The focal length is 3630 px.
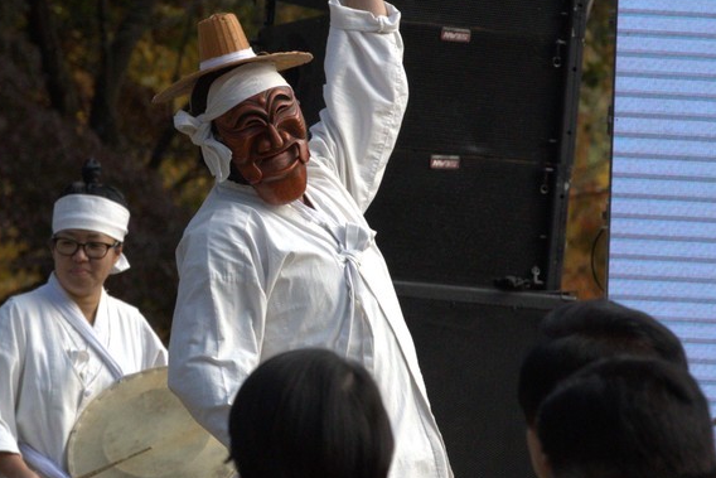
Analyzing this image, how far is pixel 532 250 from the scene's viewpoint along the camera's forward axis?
10241mm

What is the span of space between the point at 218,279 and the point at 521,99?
9.19ft

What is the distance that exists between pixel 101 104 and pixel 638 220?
10.4m

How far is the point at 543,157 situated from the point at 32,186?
731 centimetres

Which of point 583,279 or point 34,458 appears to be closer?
point 34,458

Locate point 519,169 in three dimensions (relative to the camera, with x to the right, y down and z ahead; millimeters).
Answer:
(460, -197, 10324)

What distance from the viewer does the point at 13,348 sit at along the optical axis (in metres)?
10.4

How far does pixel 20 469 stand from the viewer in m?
10.0

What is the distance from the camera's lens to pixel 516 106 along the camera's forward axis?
34.0 feet

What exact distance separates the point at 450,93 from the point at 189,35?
10.3 meters

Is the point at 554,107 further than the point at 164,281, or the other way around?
the point at 164,281

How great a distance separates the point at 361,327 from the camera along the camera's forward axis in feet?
26.1

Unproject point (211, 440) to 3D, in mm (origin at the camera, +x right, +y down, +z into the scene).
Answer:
(-370, 508, 9137)

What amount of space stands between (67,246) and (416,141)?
1201 millimetres

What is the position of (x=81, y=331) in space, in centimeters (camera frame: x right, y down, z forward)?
(-81, 27, 1063)

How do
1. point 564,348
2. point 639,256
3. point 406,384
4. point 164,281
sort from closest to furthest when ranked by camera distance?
point 564,348, point 406,384, point 639,256, point 164,281

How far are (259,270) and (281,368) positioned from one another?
3.57 m

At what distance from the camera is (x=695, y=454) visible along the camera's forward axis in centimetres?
400

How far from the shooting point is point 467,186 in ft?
33.5

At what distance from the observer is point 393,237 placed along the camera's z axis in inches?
394

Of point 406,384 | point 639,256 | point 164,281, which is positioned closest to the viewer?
point 406,384

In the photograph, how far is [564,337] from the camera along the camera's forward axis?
508 centimetres

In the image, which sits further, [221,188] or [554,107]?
[554,107]
